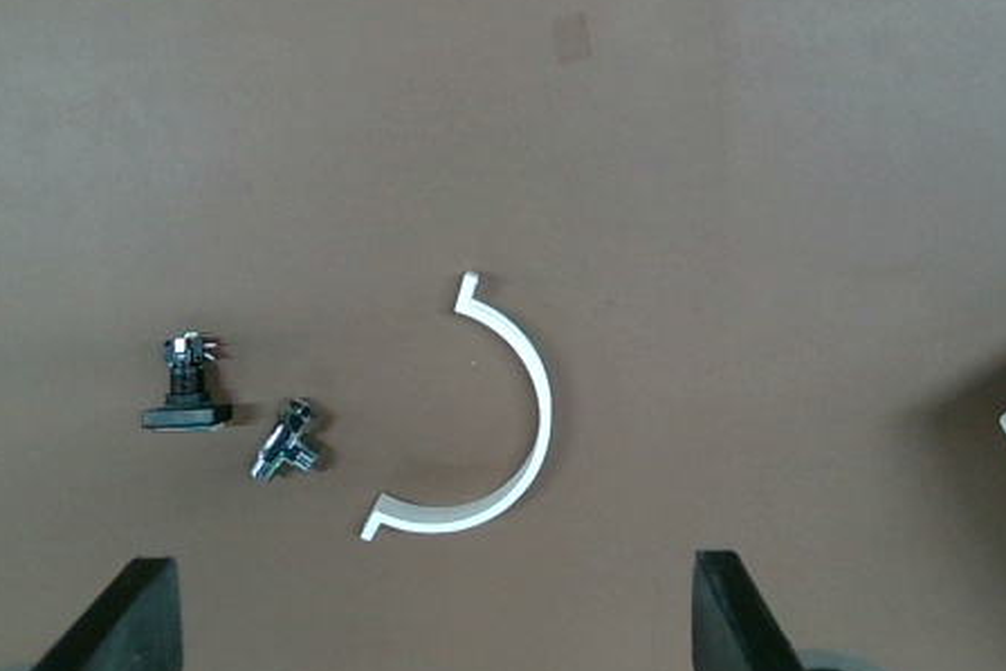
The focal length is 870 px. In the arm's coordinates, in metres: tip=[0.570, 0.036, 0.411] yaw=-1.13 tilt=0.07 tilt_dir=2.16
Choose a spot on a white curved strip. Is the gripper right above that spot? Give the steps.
White curved strip: pixel (391, 515)
Spot straight below the gripper: (527, 276)
Gap right in the picture ~ -0.094 m
Gap up in the picture ~ -0.160 m
Picture right, in the arm's axes = (cos(yaw), sin(yaw)) = (cos(-1.13), sin(-1.13)) = (0.427, -0.904)
Picture up, in the arm's axes = (-sin(yaw), cos(yaw)) = (0.904, 0.427)
Move = gap right * picture right + gap up * picture up = -0.094 * (0.427, -0.904) + (-0.160) * (0.904, 0.427) = (-0.185, 0.017) m
Goal = tip + move = (0.570, 0.036) + (-0.185, 0.017) = (0.385, 0.053) m
Length of the move = sqrt((-0.185)**2 + 0.017**2) = 0.186 m
Lined up (within 0.02 m)? 0.186 >= 0.02, so no
